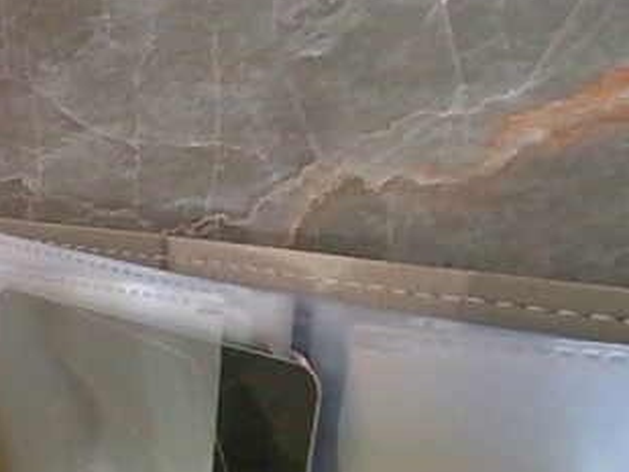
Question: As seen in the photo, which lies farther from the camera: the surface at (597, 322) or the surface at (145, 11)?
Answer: the surface at (145, 11)

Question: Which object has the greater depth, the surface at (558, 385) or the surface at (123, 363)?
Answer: the surface at (123, 363)

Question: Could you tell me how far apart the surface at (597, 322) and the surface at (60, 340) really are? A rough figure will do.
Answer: about 8 centimetres

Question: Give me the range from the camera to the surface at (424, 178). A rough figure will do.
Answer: about 9 centimetres

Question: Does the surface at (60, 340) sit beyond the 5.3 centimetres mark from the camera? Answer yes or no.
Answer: yes

